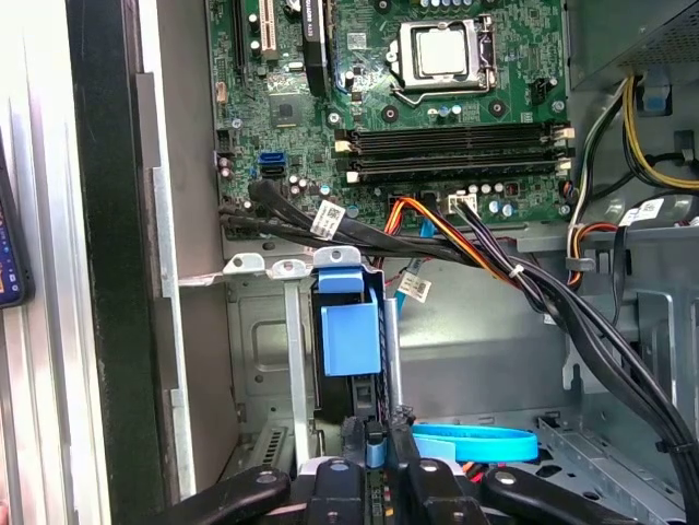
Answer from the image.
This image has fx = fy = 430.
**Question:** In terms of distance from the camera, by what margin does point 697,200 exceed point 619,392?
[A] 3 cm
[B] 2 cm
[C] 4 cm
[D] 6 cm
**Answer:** D

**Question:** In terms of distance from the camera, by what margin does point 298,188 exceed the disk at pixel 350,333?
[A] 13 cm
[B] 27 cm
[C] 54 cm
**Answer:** A

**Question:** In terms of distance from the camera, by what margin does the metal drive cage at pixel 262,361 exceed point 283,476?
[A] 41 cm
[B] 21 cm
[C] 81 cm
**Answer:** B

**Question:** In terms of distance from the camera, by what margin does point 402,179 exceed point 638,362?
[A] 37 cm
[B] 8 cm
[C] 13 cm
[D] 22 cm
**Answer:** B

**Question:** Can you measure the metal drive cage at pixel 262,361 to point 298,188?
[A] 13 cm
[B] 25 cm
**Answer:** A

